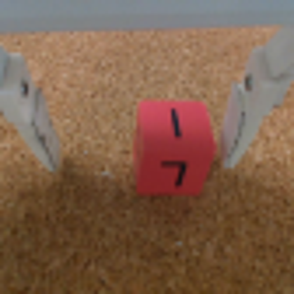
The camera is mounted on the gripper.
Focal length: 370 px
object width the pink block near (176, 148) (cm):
4
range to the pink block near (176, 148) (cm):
17
